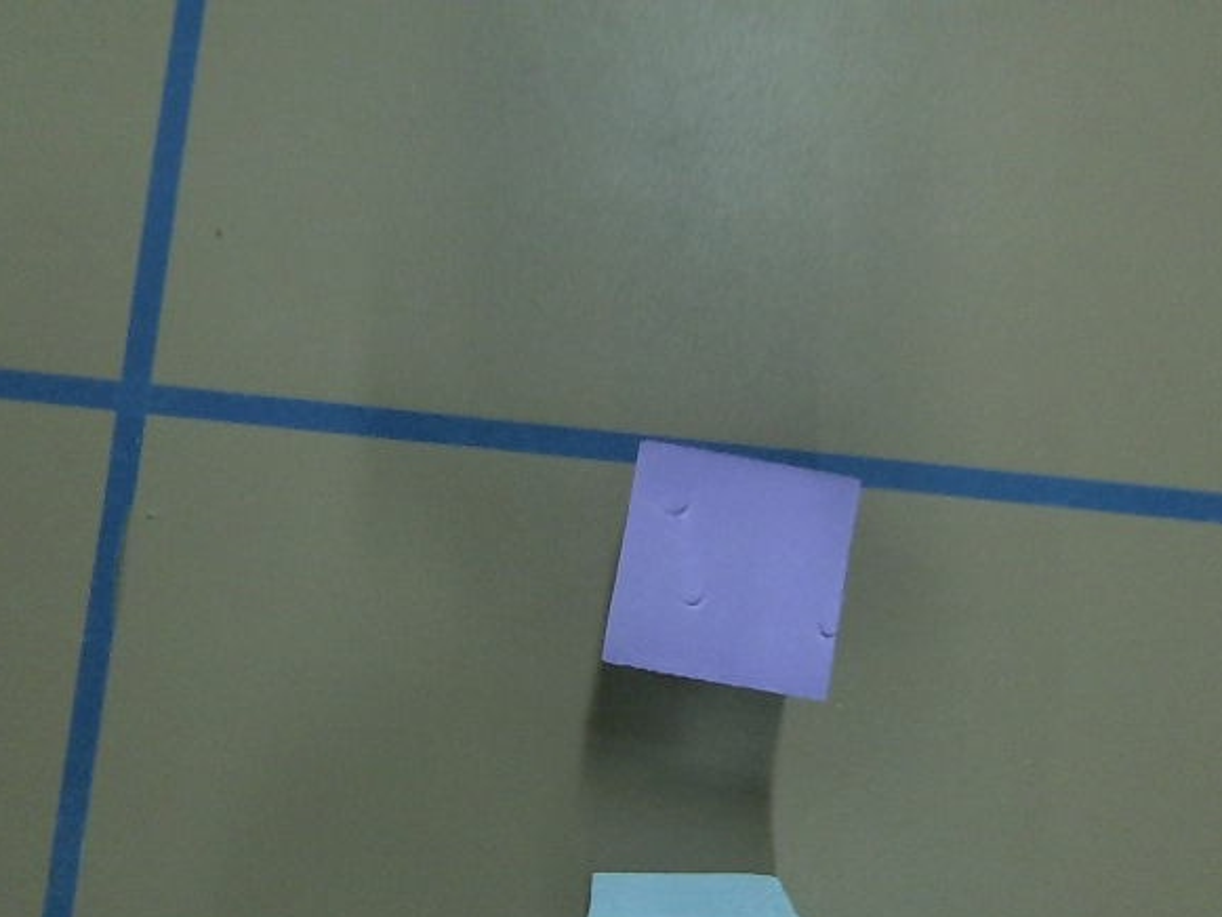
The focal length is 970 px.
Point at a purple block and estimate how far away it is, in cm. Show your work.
Position in the image: (737, 545)
Edges: (620, 550), (842, 590)
Apparent size = √((842 − 620)² + (590 − 550)²) = 226 px
Real size ≈ 6.0 cm
Distance from the camera = focal length × real size / apparent size = 970 × 6.0 / 226 = 25.8 cm
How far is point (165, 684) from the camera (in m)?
0.314
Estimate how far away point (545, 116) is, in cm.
32.9
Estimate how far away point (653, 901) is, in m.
0.284
